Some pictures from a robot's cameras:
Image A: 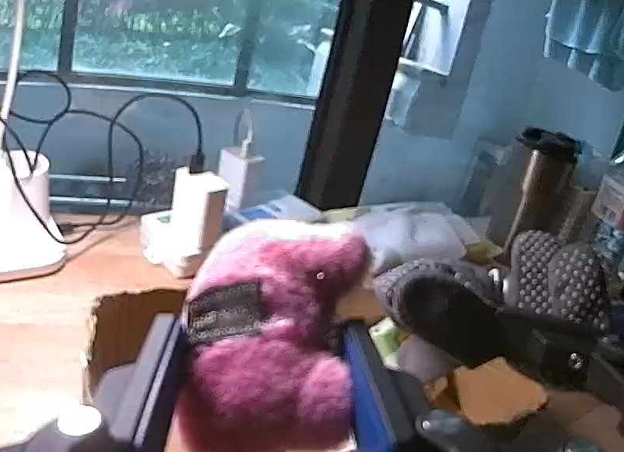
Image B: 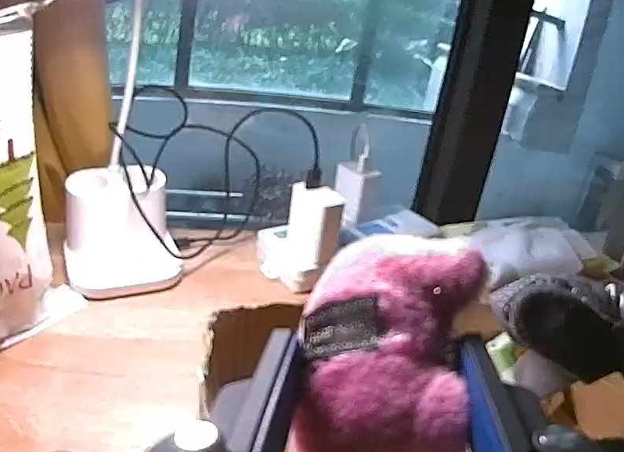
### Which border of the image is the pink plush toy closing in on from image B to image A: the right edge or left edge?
left edge

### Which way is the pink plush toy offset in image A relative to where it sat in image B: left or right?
left

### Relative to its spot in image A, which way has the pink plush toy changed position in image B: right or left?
right

